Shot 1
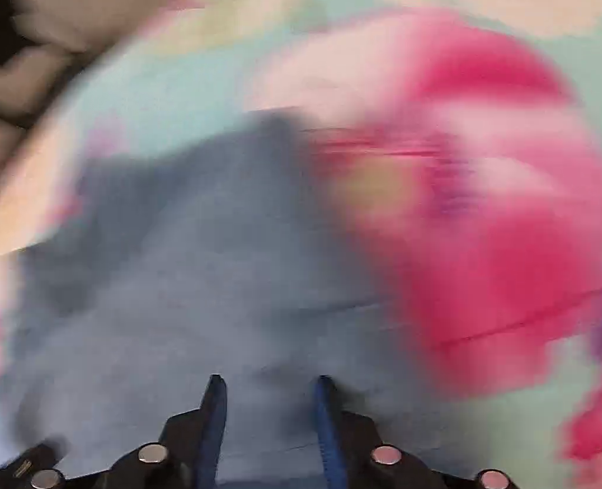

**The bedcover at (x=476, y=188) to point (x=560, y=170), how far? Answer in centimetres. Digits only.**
3.7

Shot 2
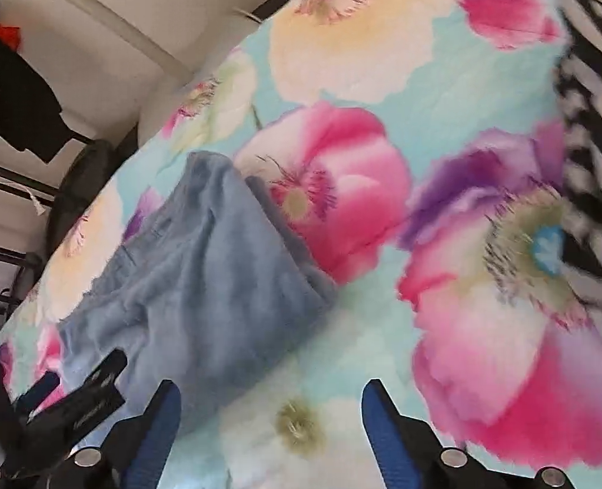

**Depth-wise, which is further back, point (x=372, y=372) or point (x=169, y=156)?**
point (x=169, y=156)

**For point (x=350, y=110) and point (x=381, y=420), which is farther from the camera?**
point (x=350, y=110)

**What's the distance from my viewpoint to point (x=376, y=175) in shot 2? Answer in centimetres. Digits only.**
29.3

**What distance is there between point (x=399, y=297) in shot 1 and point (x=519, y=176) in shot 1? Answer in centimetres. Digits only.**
6.9

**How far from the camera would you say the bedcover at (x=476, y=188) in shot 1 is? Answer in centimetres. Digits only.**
12.9

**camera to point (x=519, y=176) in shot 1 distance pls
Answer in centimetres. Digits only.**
12.2

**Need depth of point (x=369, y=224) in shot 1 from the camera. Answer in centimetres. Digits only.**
14.7

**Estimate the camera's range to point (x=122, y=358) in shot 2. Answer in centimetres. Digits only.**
25.4

